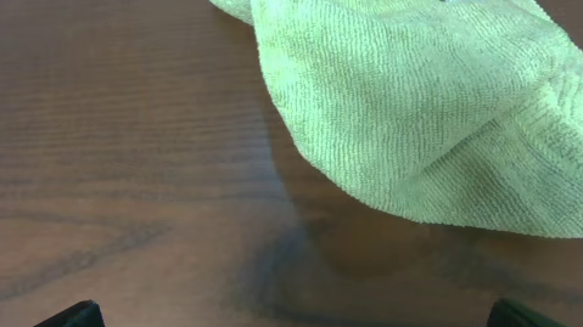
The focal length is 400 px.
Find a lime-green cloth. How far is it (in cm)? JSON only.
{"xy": [454, 113], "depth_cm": 14.9}
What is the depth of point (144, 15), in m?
0.245
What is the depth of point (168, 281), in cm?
17.9
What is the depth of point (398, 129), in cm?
15.0
